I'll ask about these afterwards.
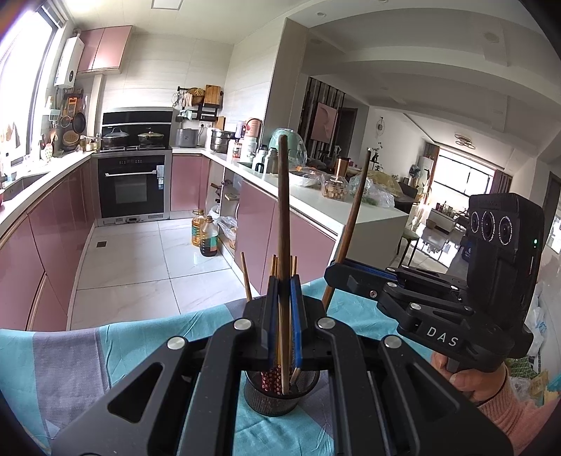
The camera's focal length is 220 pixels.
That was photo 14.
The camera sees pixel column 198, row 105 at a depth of 2.3 m.
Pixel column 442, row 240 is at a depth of 3.5 m.
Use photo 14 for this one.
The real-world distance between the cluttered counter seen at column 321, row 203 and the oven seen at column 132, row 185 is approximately 2.0 m.
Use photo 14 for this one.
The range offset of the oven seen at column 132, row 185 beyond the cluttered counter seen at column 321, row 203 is 0.9 m.
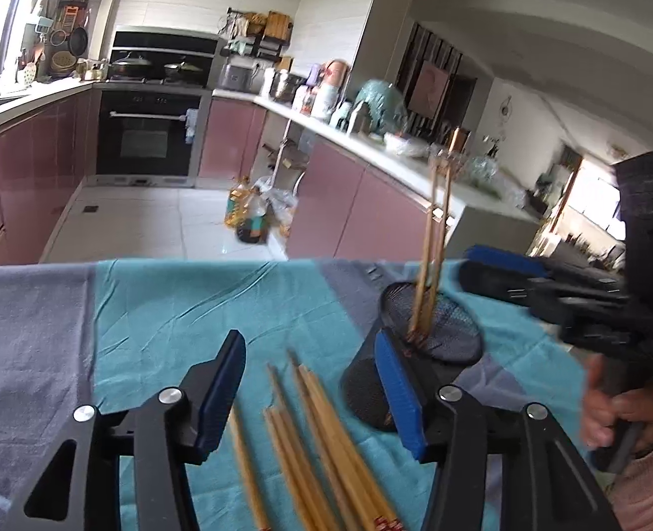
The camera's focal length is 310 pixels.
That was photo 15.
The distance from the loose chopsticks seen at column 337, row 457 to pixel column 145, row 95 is 2.3 m.
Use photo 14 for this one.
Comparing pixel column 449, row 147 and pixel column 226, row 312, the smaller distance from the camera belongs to pixel column 226, row 312.
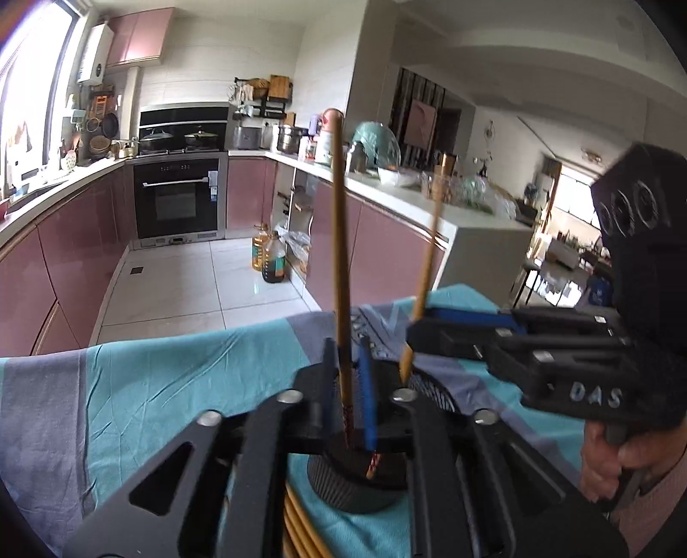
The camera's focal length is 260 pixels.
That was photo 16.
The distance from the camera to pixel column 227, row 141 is 2.1 m.
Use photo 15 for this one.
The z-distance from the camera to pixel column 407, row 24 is 2.6 m.
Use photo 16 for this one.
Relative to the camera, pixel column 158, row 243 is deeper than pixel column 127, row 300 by 0.6 m.
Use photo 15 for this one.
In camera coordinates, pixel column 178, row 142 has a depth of 1.9 m.
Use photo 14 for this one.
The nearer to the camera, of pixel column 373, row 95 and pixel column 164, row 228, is pixel column 164, row 228.
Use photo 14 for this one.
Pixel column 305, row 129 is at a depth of 3.5 m.
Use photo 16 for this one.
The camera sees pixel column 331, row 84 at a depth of 1.6 m.
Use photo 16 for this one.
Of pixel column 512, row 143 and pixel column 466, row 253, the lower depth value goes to pixel column 466, row 253.
